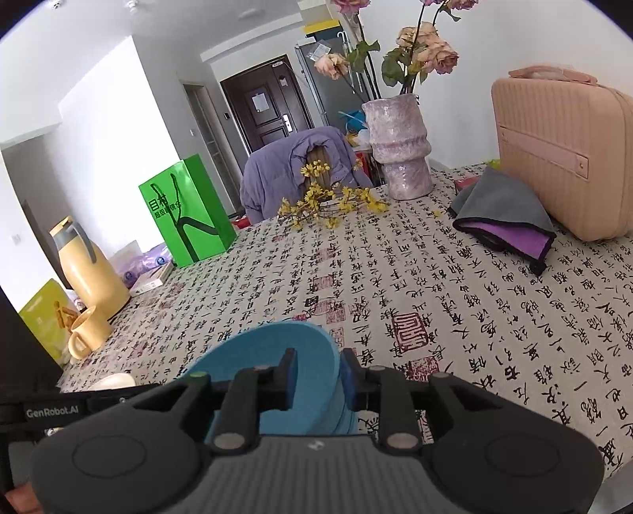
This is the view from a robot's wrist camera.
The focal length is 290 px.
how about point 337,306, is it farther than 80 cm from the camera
No.
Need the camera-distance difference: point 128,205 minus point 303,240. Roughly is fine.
The gap is 217 cm.
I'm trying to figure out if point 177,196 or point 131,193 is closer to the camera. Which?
Going with point 177,196.
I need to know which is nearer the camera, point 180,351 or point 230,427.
Point 230,427 is closer.
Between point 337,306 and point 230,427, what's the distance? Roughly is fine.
Just about 35 cm.
